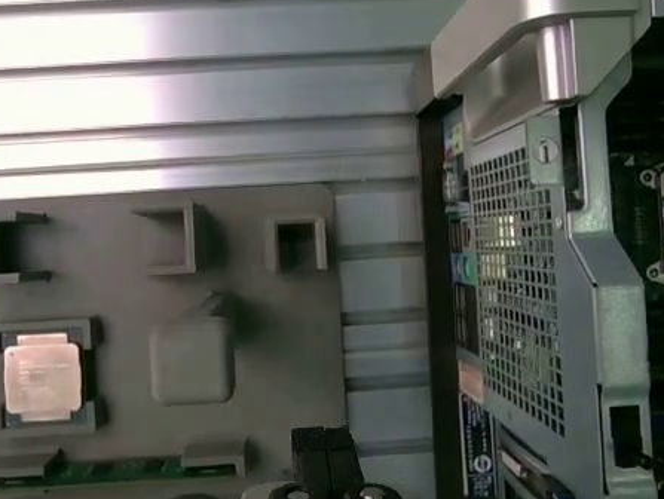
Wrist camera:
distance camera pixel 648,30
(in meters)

0.204 meters

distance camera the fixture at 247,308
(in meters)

0.349 meters

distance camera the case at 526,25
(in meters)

0.205 meters

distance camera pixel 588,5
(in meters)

0.195 meters

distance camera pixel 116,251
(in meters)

0.341 meters

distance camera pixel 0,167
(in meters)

0.340 meters

